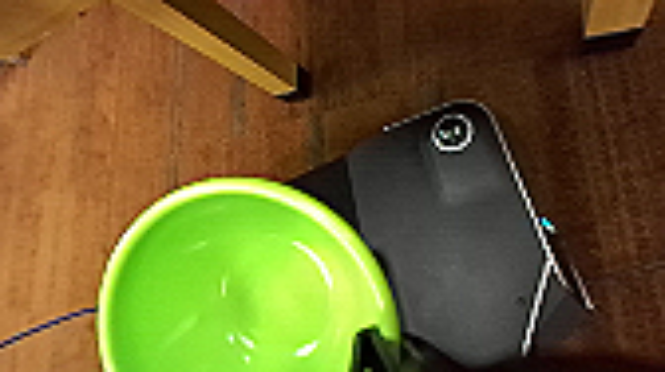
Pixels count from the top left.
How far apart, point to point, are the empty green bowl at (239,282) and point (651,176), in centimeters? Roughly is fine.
About 72cm, straight-line.

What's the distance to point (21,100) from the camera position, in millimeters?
Its depth is about 2012mm.

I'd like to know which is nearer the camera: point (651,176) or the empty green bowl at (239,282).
The empty green bowl at (239,282).

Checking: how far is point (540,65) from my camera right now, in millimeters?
707mm or so.

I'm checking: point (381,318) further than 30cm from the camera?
No.

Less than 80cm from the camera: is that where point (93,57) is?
No.

